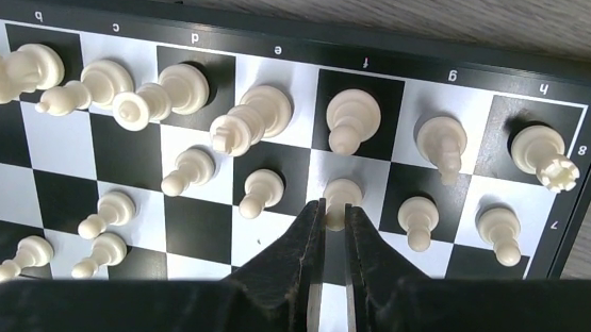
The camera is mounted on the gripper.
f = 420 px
<question>If you had to move the small black-and-white checked chessboard at (59, 162) by hand to line it up with the gripper, which sideways direction in the image would you move it?</question>
<answer>right</answer>
<question>which direction should the gripper slide sideways so it gets farther from the white pawn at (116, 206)?</question>
<answer>right</answer>
<question>Picture the gripper moving 0.8 centimetres forward the way it points: would its fingertips end up past the white pawn?</question>
<answer>Nope</answer>
